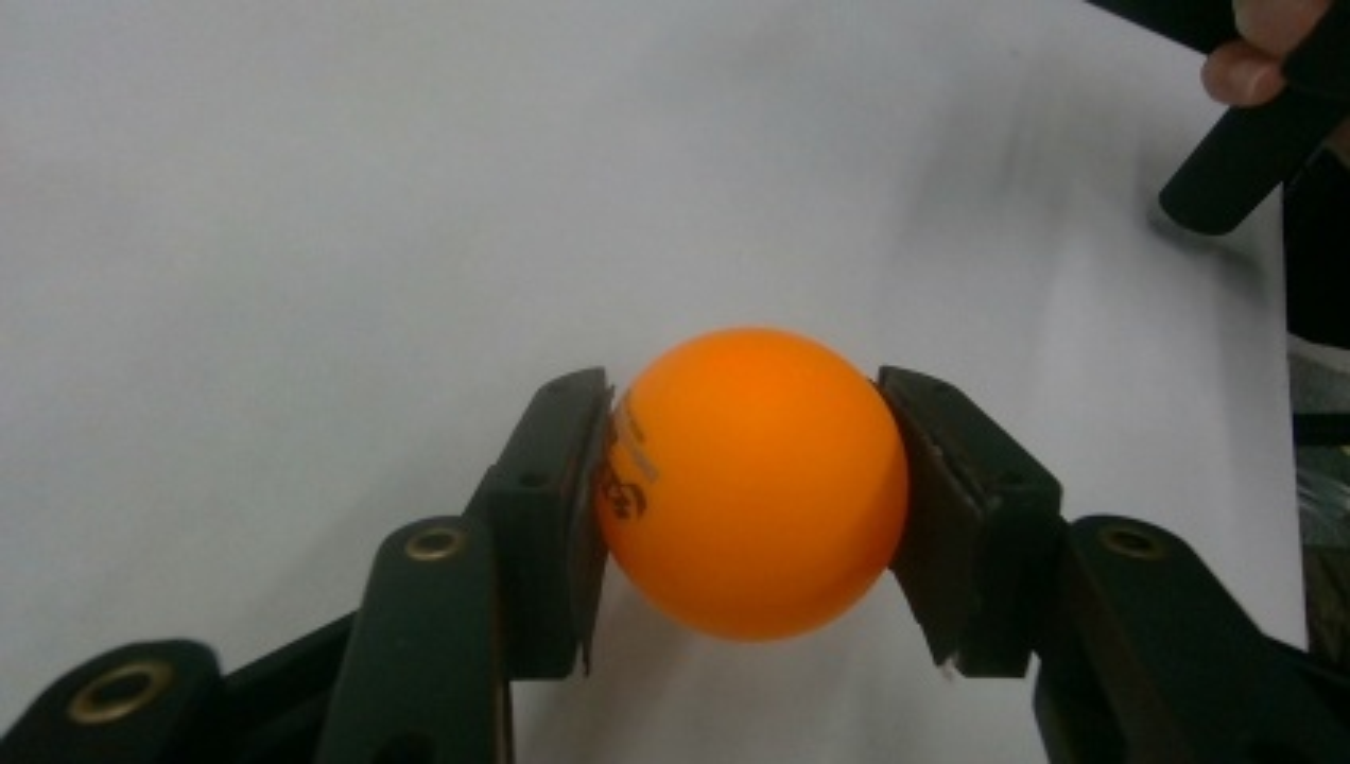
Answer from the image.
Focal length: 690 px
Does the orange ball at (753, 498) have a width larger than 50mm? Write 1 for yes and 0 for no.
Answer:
0
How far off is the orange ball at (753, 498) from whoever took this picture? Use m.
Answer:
Approx. 0.064m.
